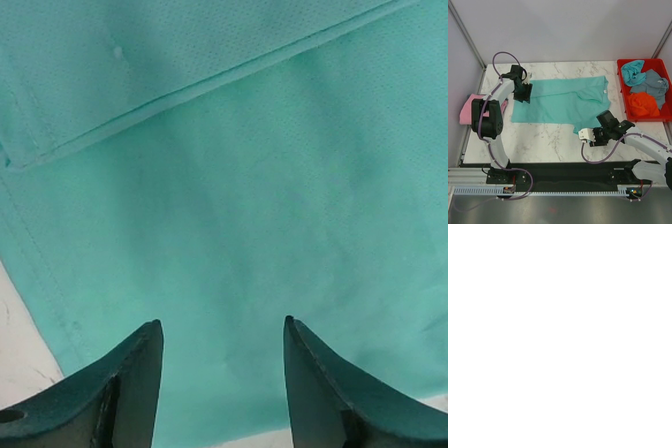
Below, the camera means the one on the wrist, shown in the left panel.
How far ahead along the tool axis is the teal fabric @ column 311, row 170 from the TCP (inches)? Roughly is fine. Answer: 3
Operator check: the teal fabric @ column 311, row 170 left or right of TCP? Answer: right
